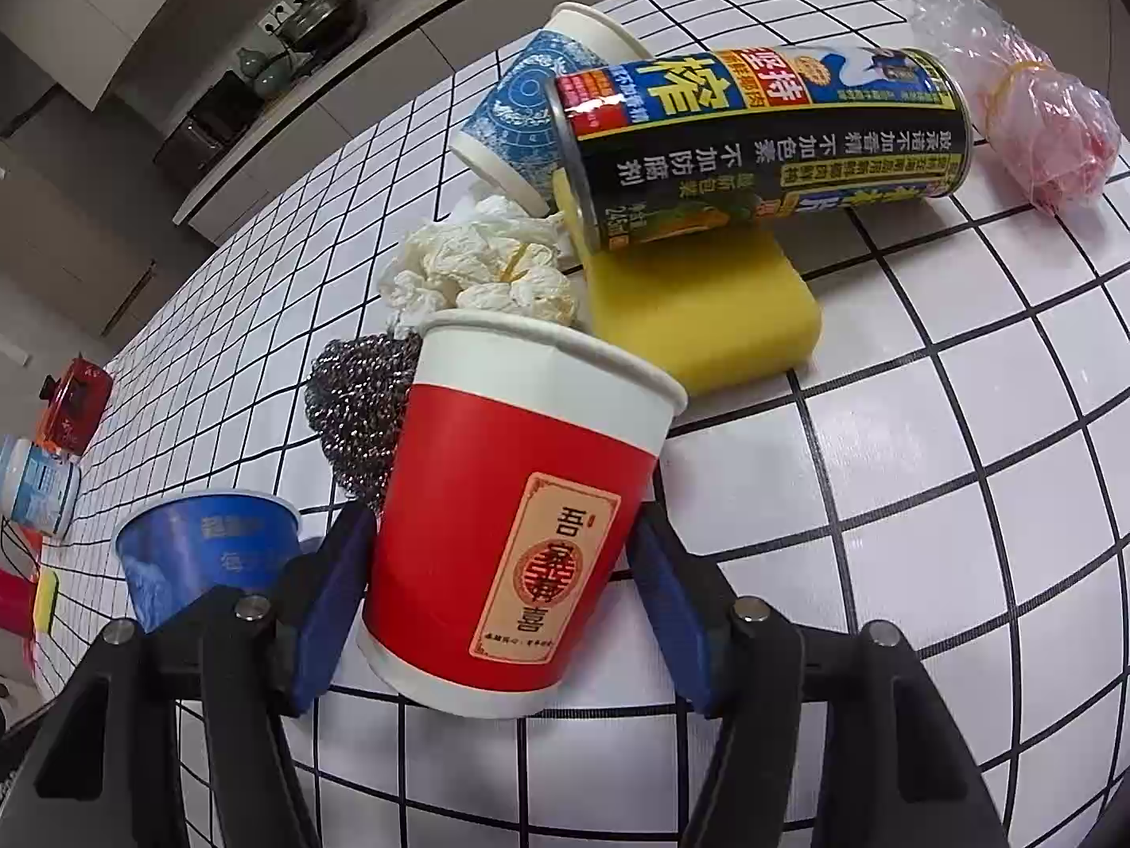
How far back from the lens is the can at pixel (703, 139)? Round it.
Its depth is about 10 cm.
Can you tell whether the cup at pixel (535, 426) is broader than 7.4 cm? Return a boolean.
False
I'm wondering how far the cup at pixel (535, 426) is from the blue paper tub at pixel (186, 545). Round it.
Close to 13 cm.
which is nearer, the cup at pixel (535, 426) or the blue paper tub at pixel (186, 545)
Going with the cup.
